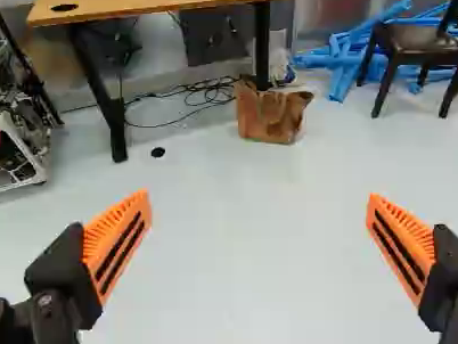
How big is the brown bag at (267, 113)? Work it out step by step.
Actual size ~ 34.7 cm
Opposite edges: (236, 107), (302, 120)
Size in the image = sqrt((302 - 236)**2 + (120 - 107)**2) = 67 px
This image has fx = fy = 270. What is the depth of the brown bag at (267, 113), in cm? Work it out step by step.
Depth = focal length * actual size / size in the image = 270 * 34.7 / 67 = 139.8 cm
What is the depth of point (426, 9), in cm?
253.0
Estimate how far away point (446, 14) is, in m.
1.61
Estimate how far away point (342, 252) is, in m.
1.03
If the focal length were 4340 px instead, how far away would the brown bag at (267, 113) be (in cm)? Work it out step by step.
Depth = focal length * actual size / size in the image = 4340 * 34.7 / 67 = 2247.7 cm
